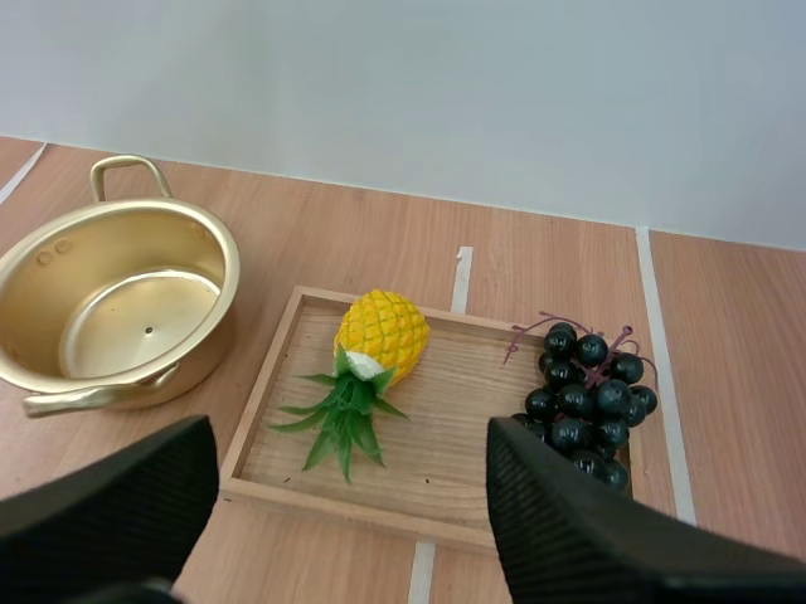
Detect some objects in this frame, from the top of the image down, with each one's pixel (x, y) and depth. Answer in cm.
1. gold metal pot: [103, 305]; 38.8 cm
2. yellow toy pineapple: [382, 336]; 31.2 cm
3. black grape bunch: [587, 405]; 29.7 cm
4. wooden tray: [431, 487]; 31.4 cm

